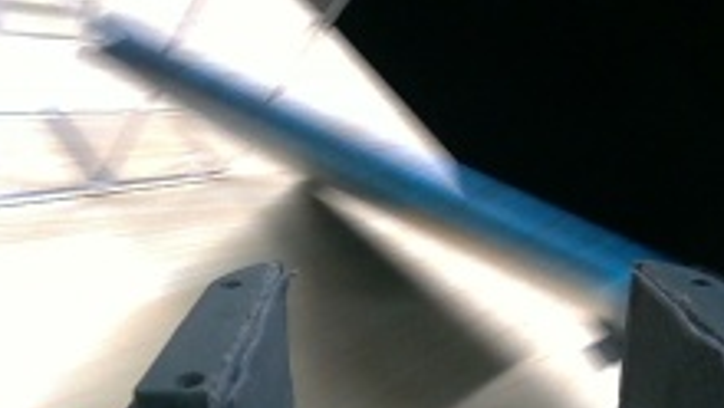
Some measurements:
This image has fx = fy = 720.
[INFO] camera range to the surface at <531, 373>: 43.3 centimetres
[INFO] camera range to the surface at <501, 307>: 46.9 centimetres
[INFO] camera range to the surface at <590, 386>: 46.6 centimetres
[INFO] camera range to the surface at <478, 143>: 98.3 centimetres
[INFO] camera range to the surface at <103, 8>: 42.7 centimetres
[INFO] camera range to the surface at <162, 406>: 7.0 centimetres
